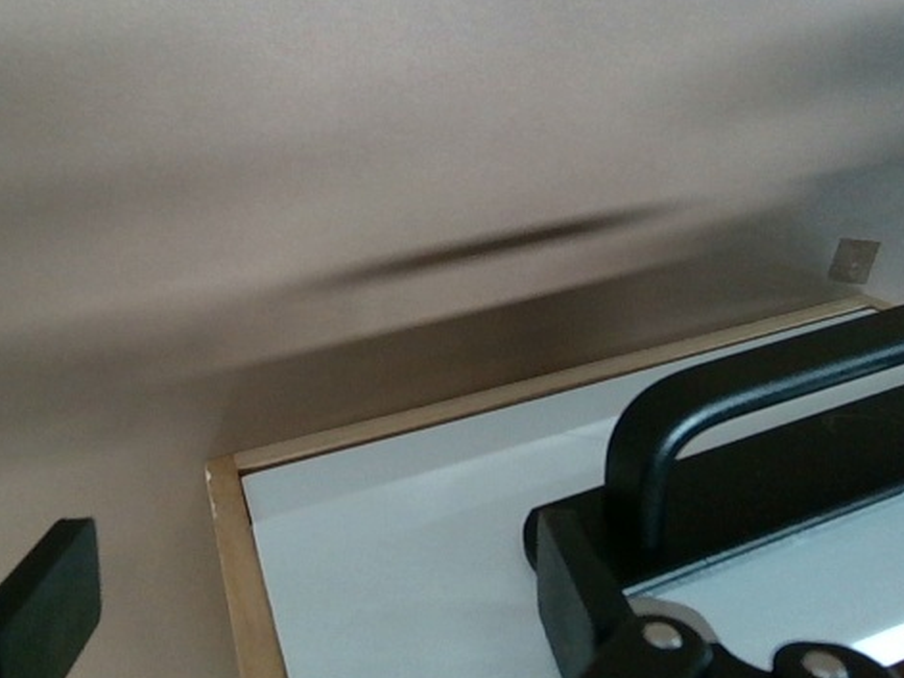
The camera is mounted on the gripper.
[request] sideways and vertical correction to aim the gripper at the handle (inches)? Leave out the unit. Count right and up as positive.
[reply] +3.9, +0.9
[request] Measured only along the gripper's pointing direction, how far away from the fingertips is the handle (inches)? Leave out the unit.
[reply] 1.1
